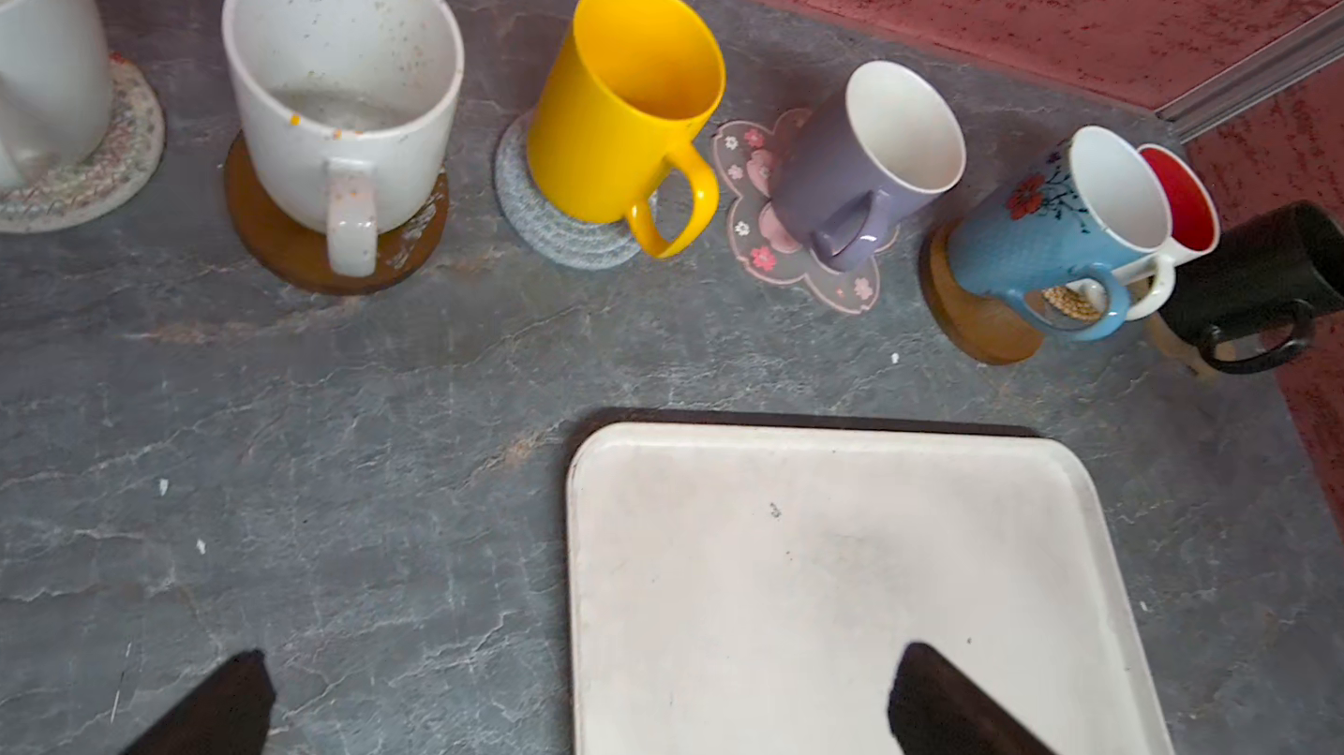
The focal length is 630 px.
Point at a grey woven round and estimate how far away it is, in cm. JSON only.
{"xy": [554, 237], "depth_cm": 36.8}
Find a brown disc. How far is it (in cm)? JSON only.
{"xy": [284, 255], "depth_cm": 30.7}
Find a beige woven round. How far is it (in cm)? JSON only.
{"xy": [124, 157], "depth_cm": 30.2}
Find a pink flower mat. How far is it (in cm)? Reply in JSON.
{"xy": [744, 157], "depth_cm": 44.9}
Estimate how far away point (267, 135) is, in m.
0.246
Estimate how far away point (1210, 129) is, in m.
0.697
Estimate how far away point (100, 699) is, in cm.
24.0
